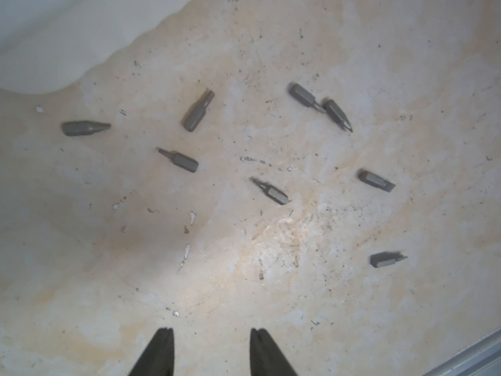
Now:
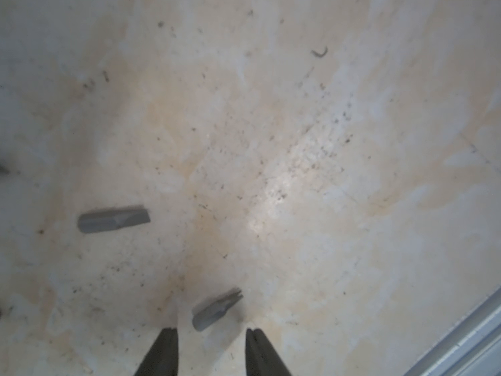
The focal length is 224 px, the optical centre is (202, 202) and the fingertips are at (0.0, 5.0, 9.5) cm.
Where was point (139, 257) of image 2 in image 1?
[368, 208]
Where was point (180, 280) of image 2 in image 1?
[377, 233]
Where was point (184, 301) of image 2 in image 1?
[372, 247]
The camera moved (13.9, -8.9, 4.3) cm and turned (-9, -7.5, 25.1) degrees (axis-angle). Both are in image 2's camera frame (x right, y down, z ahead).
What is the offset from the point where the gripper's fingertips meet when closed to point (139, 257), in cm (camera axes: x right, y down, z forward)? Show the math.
In image 1: (368, 208)
Lens distortion: small
Without the rotation = (368, 208) rotated by (9, 7.5, -25.1) degrees = (401, 83)
Shift in x = 401 - 139 = 262 px
Pixels from centre = 401 - 202 = 199 px
Depth = (focal length * move right - pixels from centre * move ahead) / shift = (224 * 13.9 - 199 * 4.3) / 262 = (3113.6 - 855.7) / 262 = 2257.9 / 262 = 8.6 cm
Right of the camera ~ -2.4 cm
Down from the camera ~ 1.9 cm
From the fingertips = (right, down, depth) - fingertips = (-2.4, 1.9, 8.6) - (0.0, 5.0, 9.5) = (-2.4, -3.1, -0.9) cm
Between the fingers? no
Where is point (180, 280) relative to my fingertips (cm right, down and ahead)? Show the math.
In image 1: (377, 233)
Lens distortion: small
Without the rotation = (377, 233) rotated by (9, 7.5, -25.1) degrees = (421, 105)
Shift in x = 421 - 180 = 241 px
Pixels from centre = 421 - 202 = 219 px
Depth = (focal length * move right - pixels from centre * move ahead) / shift = (224 * 13.9 - 219 * 4.3) / 241 = (3113.6 - 941.7) / 241 = 2171.9 / 241 = 9.0 cm
Right of the camera ~ -0.9 cm
Down from the camera ~ 2.9 cm
From the fingertips = (right, down, depth) - fingertips = (-0.9, 2.9, 9.0) - (0.0, 5.0, 9.5) = (-0.9, -2.1, -0.5) cm
Between the fingers? no
